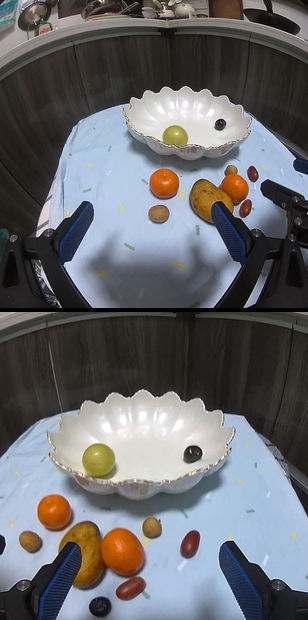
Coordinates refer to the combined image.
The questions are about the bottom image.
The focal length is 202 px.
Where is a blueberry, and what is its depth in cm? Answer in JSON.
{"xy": [100, 607], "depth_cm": 15.7}
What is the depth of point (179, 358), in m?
0.582
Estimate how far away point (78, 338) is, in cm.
41.5
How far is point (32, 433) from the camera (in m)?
0.413
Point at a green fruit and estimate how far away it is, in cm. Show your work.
Position in the image: (98, 459)
Opposite edges: (81, 461), (114, 461)
Size in pixels = 114 - 81 = 33 px
Physical size ≈ 4.6 cm
Distance = focal length * physical size / size in pixels = 202 * 4.6 / 33 = 28.2 cm
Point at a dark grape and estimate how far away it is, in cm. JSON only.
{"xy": [193, 453], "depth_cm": 29.5}
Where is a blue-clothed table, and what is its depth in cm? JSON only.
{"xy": [261, 491], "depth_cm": 26.7}
